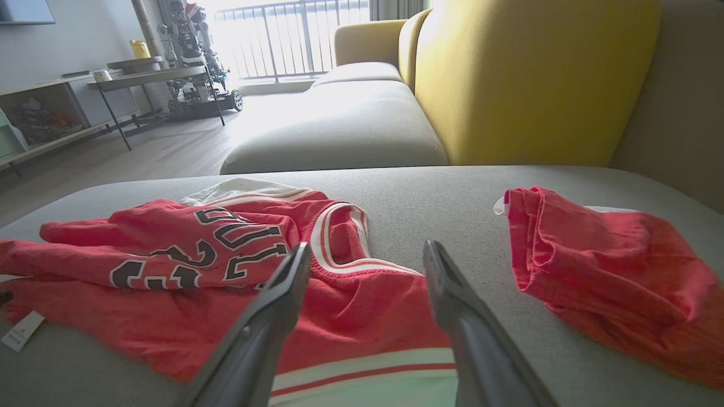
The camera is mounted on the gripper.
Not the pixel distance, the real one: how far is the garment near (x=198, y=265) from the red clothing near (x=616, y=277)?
31.5cm.
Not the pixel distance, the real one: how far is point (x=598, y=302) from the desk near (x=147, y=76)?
263.5cm.
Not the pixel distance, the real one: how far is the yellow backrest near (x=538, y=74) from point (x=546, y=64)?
1.9cm.
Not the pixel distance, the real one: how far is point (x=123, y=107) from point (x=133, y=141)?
41.7cm.
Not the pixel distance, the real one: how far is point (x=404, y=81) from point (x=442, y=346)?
173.2cm.
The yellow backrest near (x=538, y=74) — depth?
48.1cm.
